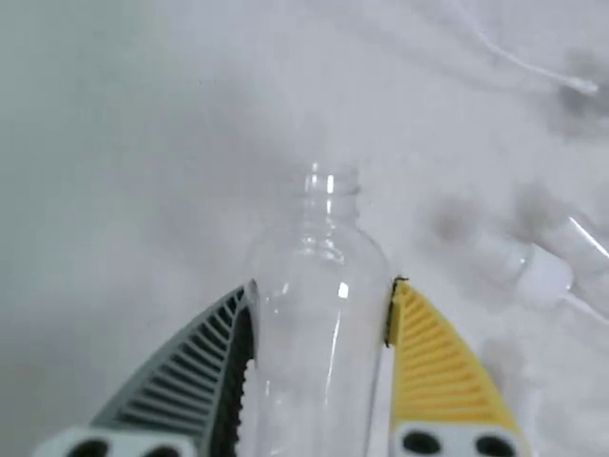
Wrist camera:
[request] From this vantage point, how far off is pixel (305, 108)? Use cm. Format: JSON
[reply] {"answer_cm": 17.4}
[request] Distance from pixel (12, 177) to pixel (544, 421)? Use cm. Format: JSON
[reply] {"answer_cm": 24.1}
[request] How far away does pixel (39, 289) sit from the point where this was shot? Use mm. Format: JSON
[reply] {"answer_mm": 181}
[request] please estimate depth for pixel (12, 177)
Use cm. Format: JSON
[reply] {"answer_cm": 18.0}
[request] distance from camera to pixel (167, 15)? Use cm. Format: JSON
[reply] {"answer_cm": 17.5}
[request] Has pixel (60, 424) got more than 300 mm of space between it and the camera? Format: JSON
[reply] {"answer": false}
